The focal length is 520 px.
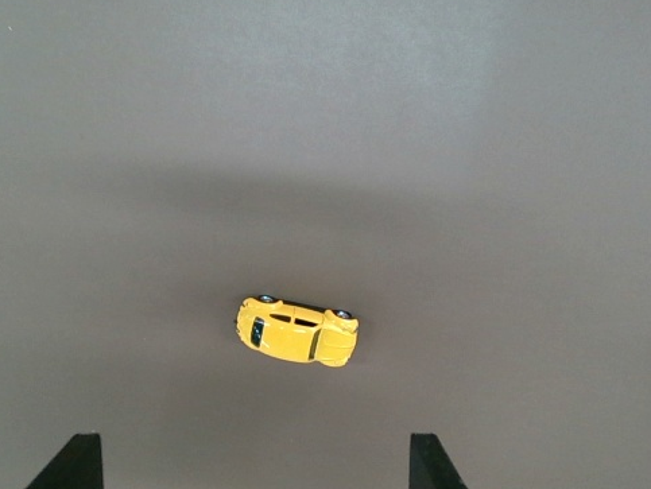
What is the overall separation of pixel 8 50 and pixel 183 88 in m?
0.14

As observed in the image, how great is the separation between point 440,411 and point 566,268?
0.562 feet

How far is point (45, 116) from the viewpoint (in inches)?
16.32

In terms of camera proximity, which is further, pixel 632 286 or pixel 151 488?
pixel 151 488

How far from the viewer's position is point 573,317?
47.2 cm

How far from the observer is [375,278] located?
1.504 feet

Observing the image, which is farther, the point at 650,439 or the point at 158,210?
the point at 650,439

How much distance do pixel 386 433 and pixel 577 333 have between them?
7.68 inches

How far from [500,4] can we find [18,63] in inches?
15.01

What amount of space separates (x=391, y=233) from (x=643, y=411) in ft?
0.96

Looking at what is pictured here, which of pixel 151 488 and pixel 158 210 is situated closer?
pixel 158 210

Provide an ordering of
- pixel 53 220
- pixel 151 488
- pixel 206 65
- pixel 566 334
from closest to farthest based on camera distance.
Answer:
pixel 206 65 < pixel 53 220 < pixel 566 334 < pixel 151 488

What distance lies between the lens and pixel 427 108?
422 millimetres

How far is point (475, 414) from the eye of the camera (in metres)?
0.49

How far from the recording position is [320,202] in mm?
440

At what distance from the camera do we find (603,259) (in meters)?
0.46

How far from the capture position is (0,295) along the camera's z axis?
17.89 inches

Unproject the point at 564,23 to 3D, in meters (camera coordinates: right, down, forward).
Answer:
(0.180, -0.168, 0.407)

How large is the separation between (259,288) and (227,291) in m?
0.03

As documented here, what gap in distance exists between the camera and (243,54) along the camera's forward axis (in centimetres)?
40.7

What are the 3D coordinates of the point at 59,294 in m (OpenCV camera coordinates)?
(-0.240, 0.045, 0.455)

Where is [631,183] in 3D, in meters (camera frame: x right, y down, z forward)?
(0.249, -0.049, 0.442)

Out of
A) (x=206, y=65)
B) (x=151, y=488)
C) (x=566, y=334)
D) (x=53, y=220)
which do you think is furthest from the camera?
(x=151, y=488)
